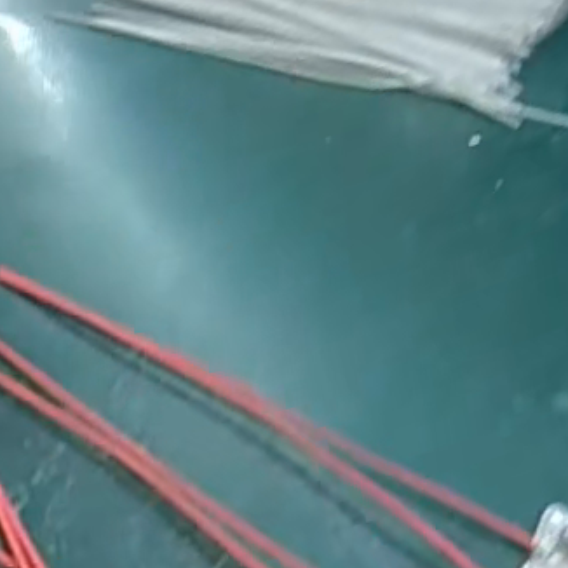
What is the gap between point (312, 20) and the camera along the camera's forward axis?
1.073 feet

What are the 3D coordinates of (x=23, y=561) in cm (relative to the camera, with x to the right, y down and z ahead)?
(-5.1, 5.4, 18.9)

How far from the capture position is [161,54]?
31.9 centimetres

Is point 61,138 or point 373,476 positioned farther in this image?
point 61,138

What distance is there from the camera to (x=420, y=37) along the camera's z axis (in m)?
0.315

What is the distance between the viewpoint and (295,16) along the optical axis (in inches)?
12.96

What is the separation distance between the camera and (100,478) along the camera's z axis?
208 millimetres

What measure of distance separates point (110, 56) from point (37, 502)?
0.171 meters

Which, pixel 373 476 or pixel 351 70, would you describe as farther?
pixel 351 70

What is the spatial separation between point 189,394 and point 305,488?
0.114 feet

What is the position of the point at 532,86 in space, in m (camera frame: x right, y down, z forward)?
(0.075, -0.060, 0.309)

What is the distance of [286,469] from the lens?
0.212 metres

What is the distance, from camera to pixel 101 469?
0.210 meters

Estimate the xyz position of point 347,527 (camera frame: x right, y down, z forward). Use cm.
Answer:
(1.3, 5.0, 20.5)

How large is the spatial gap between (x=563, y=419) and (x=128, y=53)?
18.1 centimetres

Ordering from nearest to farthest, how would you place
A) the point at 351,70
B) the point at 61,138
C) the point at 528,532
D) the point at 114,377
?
the point at 528,532 → the point at 114,377 → the point at 351,70 → the point at 61,138

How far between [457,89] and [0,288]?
0.148m

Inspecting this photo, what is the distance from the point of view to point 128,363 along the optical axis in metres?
0.228

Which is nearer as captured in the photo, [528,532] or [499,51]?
[528,532]

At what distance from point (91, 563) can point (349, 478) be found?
0.056 meters

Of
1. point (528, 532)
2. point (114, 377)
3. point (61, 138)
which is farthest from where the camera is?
point (61, 138)

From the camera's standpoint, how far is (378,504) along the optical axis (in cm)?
20.6
